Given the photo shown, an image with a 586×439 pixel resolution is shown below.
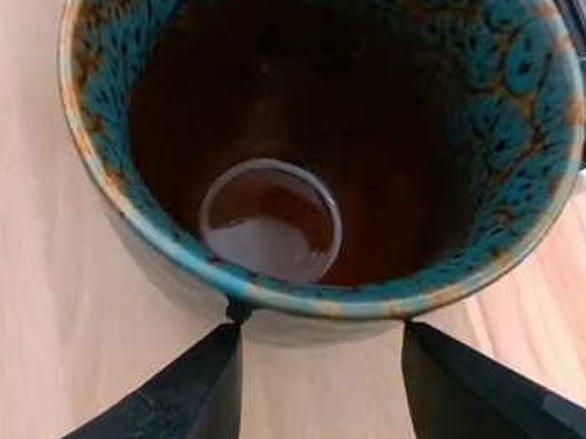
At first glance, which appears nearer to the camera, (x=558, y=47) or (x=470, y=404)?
(x=470, y=404)

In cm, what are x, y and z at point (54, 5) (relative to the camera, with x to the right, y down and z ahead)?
(-10.0, -8.9, 23.2)

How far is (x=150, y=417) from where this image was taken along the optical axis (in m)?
0.07

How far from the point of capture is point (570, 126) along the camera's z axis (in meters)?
0.11

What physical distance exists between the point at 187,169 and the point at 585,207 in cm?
34.2

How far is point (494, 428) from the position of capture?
0.233 feet

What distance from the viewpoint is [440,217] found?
0.15m

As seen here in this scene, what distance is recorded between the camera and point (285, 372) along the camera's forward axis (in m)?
0.20

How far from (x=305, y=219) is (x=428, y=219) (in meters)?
0.05

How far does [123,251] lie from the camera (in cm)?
20.3

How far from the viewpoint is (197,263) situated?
0.08m

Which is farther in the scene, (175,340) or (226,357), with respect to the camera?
(175,340)

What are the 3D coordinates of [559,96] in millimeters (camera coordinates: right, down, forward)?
(54, -25, 114)

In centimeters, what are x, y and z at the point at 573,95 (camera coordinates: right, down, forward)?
(5.5, -2.4, 11.1)

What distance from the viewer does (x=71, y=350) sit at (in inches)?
7.40

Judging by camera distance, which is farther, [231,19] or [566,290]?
[566,290]

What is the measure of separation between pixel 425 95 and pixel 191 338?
114mm

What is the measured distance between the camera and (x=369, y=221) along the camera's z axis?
0.18 m

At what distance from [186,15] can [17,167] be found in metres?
0.11

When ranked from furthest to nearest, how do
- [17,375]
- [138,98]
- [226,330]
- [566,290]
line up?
[566,290] > [17,375] > [138,98] > [226,330]

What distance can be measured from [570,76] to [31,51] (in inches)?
7.85

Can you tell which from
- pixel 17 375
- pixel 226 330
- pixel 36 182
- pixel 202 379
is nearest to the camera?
pixel 202 379
